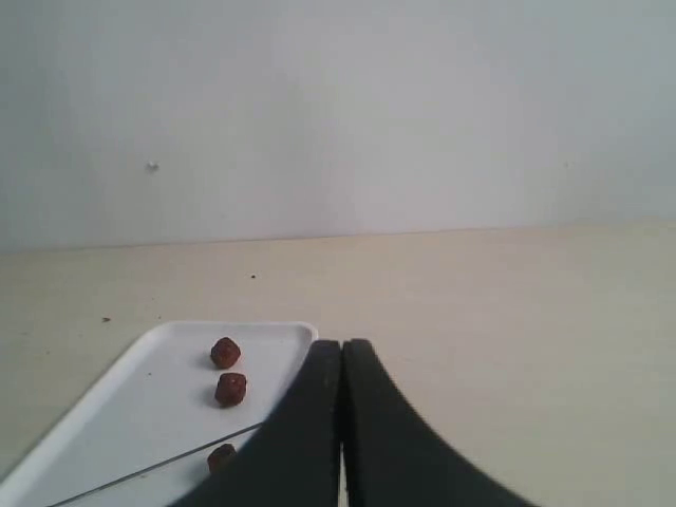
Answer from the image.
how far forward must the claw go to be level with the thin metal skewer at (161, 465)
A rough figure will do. about 19 centimeters
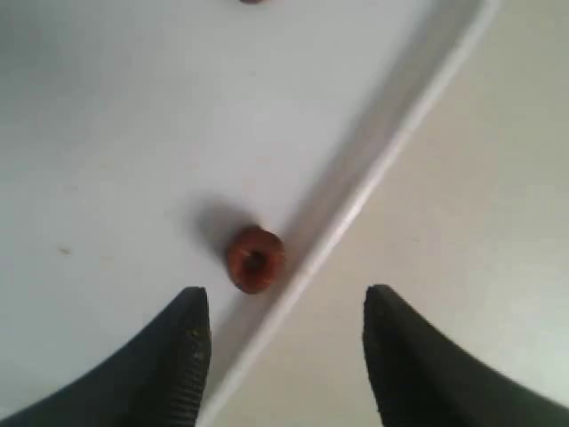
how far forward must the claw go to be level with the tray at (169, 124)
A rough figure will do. about 7 centimeters
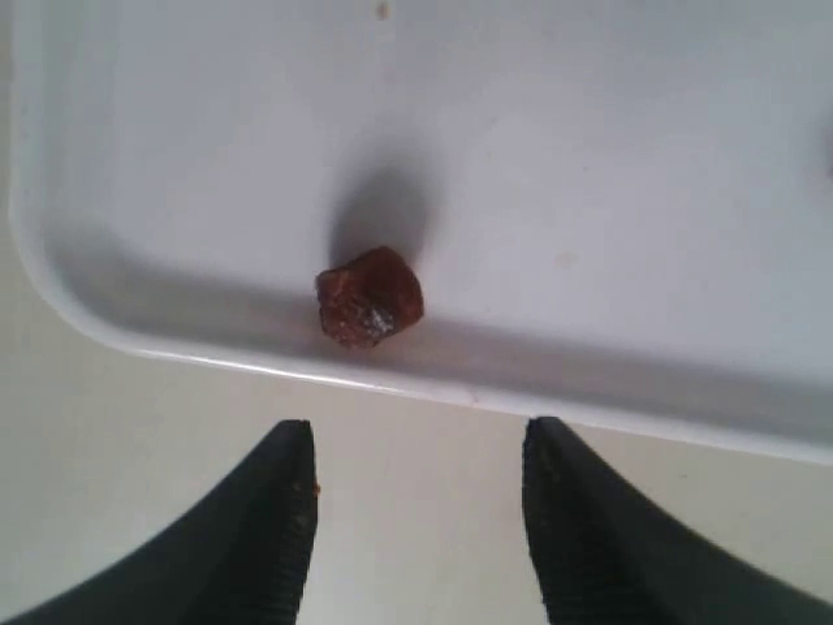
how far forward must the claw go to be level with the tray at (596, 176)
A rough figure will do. about 6 centimeters
